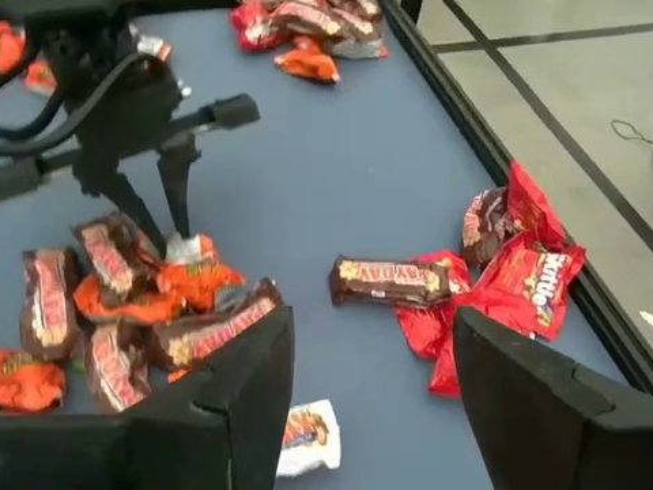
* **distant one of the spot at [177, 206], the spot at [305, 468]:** The spot at [177, 206].
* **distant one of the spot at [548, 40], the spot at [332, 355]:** The spot at [548, 40].
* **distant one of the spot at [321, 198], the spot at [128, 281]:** The spot at [321, 198].
